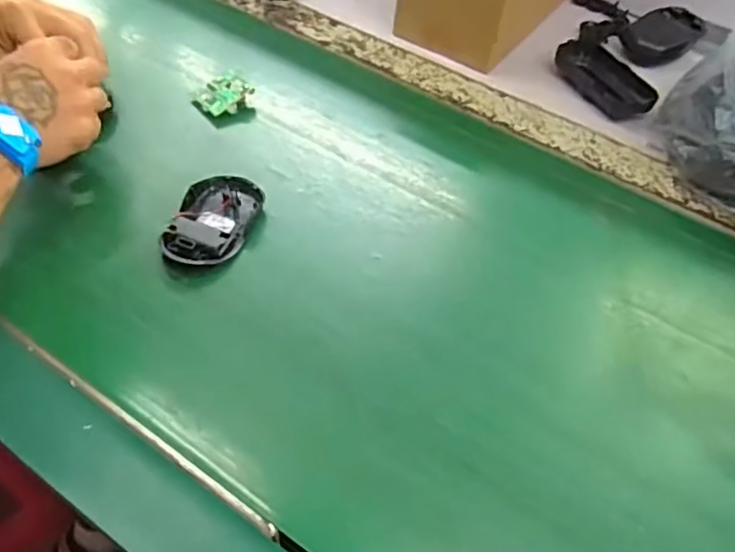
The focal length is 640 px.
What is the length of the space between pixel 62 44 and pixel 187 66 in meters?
0.150

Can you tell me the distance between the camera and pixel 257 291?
18.47 inches

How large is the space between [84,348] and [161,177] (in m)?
0.175

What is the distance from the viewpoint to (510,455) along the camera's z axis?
41.9cm

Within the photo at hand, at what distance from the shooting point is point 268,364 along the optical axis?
44.0cm

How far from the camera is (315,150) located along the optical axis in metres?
0.561

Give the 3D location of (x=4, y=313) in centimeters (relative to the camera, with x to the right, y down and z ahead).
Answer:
(-24.8, 2.6, 42.8)

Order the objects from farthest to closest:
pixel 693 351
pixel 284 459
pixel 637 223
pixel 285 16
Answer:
pixel 285 16 → pixel 637 223 → pixel 693 351 → pixel 284 459

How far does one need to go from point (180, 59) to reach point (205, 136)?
0.346ft

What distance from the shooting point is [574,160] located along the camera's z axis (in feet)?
1.899

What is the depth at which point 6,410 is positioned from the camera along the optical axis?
386mm

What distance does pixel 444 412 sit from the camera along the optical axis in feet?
1.429

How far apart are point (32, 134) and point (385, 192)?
269 mm

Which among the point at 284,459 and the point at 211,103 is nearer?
the point at 284,459

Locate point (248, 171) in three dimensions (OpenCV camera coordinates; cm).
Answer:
(-10.3, -9.0, 54.5)

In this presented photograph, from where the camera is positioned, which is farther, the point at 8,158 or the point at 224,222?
the point at 224,222

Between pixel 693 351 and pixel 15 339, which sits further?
pixel 693 351

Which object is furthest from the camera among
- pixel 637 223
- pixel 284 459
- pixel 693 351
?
pixel 637 223

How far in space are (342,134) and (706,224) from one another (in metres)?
0.320

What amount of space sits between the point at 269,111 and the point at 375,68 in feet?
0.407

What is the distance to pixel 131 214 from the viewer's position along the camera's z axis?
1.651ft

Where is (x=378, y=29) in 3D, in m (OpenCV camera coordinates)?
(0.012, -0.266, 0.686)

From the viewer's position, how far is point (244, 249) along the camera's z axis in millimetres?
493
